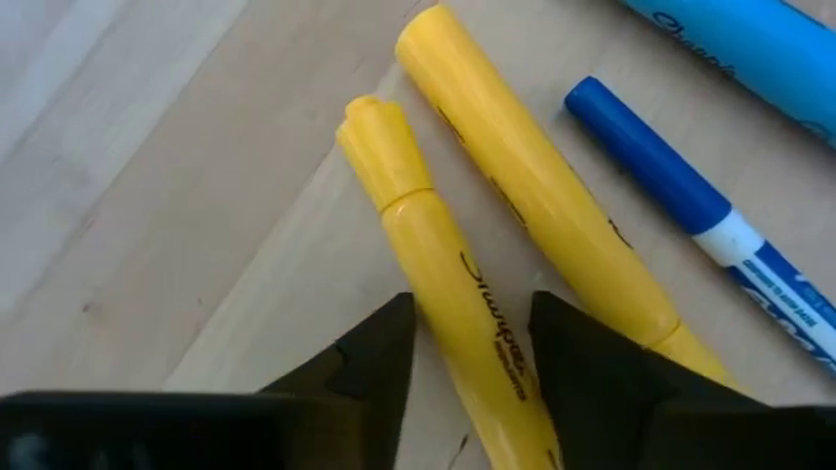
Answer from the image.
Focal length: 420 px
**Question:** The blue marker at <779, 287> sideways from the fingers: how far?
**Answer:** 7.0cm right.

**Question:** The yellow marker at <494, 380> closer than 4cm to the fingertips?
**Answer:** Yes

